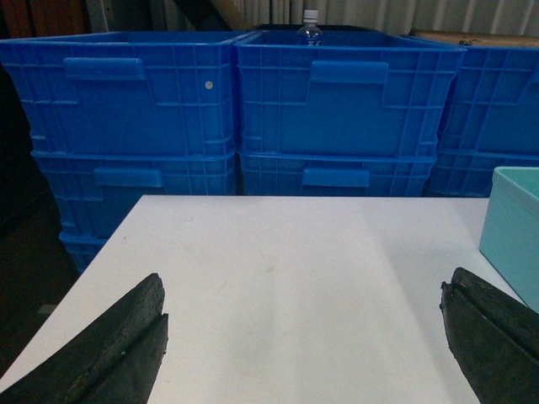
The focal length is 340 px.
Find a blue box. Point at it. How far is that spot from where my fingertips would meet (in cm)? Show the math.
Where the fingertips would meet: pixel (307, 286), depth ≈ 10.0 cm
Blue box: pixel (365, 93), depth ≈ 48.4 cm
Forward = object depth - fingertip depth = 48.4 - 10.0 = 38.4 cm
Right of the fingertips ≈ 11.6 cm
Down from the fingertips ≈ -19.0 cm
Distance = √(forward² + right² + down²) = √(38.4² + 11.6² + (-19.0)²) = 44.4 cm
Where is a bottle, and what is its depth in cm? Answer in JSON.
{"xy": [309, 34], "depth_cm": 75.5}
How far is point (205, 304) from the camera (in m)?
0.338
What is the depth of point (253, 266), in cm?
39.2
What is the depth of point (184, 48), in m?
0.434
